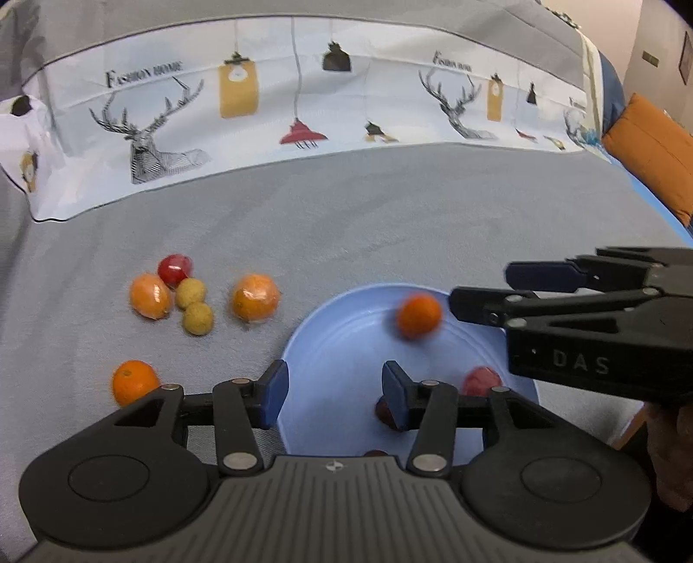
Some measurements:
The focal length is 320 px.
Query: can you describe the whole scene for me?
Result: small round items in orange, red and yellowish-green sit on a grey cloth and on a light blue plate, with black gripper jaws in the foreground. behind them is a white strip of fabric printed with deer and hanging lamps. another black gripper arm reaches in from the right, and there's an orange cushion in the back corner.
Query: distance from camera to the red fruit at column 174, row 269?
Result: ~264 mm
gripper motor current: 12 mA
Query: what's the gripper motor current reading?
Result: it's reading 12 mA.
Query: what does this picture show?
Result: a black gripper is over a light blue plate with some round fruit-like items on it, and more of them lie on the grey cloth beside it.
